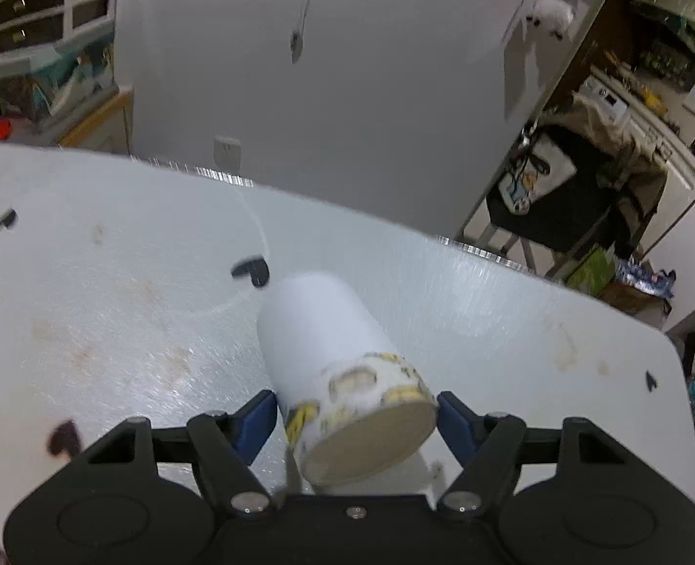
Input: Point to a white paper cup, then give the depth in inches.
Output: x=342, y=360, 4.9 inches
